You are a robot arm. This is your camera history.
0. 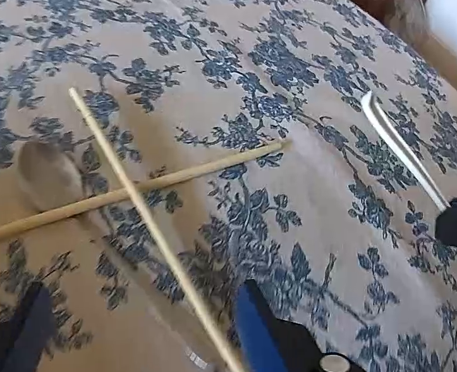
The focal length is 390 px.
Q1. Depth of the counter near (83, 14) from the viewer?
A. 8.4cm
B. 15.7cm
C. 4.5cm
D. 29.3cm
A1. D.

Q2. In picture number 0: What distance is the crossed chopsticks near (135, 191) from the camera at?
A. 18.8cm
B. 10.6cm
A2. A.

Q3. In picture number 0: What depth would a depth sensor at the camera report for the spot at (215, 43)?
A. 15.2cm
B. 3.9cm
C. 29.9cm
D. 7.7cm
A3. C.

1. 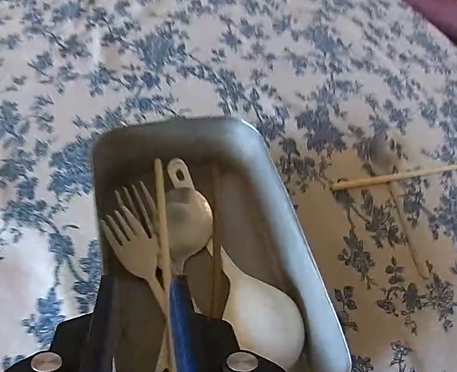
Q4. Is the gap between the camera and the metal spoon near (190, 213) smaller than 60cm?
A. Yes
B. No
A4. A.

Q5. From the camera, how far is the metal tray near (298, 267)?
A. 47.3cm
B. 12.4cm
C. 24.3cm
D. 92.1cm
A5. C.

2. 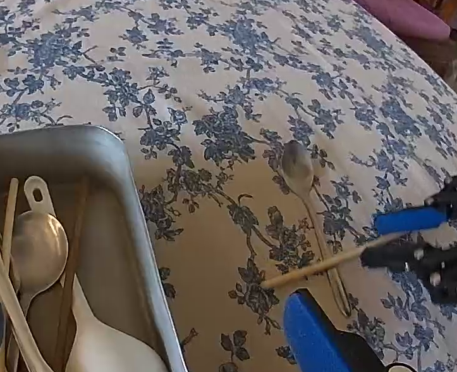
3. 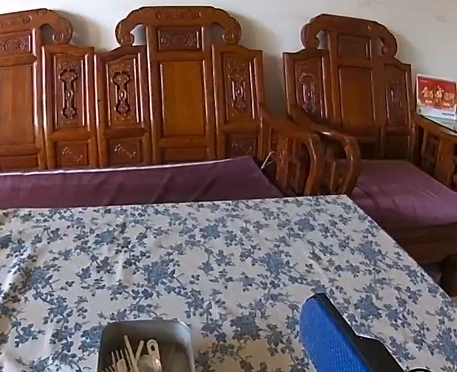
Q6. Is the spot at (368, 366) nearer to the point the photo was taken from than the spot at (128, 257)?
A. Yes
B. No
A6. A.

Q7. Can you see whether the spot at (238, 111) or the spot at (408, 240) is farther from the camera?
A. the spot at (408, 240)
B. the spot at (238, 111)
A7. B.

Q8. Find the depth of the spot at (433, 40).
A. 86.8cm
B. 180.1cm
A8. B.

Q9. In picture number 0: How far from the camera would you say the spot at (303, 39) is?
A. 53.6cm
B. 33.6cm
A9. B.

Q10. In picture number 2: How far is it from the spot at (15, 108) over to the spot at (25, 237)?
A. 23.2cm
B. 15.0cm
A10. B.

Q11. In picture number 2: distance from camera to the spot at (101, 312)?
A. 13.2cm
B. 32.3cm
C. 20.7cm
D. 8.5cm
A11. C.

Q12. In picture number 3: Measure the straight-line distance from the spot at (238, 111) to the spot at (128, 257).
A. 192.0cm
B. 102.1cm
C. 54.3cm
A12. B.

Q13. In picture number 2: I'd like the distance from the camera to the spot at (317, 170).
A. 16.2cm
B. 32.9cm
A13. B.

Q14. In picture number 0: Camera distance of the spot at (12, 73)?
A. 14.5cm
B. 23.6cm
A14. B.

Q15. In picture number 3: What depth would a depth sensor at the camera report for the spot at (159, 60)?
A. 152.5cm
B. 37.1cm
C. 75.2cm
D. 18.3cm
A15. A.

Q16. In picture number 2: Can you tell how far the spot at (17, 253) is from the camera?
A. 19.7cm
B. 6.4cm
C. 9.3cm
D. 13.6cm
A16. A.

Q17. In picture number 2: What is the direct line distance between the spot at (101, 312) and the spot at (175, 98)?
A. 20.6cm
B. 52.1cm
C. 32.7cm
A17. A.

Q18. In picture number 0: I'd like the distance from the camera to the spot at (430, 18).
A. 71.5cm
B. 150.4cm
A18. B.

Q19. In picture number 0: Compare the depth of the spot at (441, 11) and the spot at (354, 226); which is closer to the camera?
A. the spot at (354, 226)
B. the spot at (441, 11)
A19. A.

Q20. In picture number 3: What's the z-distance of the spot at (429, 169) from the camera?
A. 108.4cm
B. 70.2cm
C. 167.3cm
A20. C.

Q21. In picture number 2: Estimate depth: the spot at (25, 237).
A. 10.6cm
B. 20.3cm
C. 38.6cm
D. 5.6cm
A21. B.

